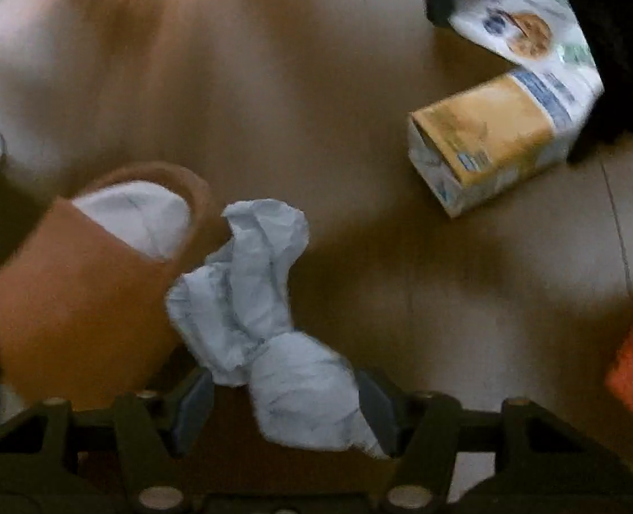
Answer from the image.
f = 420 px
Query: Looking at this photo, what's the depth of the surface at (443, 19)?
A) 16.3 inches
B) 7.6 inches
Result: B
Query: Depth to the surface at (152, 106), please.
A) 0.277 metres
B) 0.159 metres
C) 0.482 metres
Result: A
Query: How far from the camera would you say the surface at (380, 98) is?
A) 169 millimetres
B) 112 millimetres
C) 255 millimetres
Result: C
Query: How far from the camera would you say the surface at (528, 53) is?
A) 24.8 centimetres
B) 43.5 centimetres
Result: A
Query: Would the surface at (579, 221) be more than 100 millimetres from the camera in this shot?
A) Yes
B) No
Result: A
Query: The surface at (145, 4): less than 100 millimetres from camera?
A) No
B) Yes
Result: A
